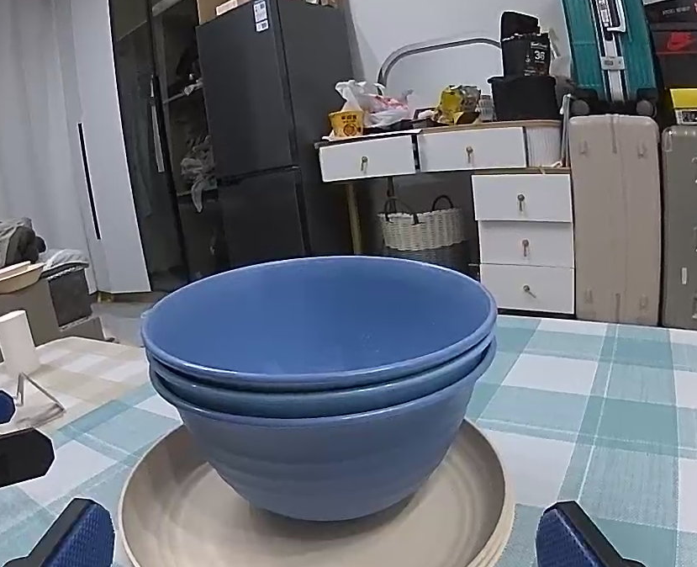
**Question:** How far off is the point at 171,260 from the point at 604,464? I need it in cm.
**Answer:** 340.5cm.

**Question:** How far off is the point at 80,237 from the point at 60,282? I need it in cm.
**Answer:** 215.7cm.

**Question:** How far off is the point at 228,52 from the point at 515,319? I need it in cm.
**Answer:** 250.5cm.

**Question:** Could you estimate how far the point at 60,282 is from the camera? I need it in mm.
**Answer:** 1773mm.

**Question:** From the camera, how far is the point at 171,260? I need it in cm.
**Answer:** 340.0cm.

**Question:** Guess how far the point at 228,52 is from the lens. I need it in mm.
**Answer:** 2571mm.

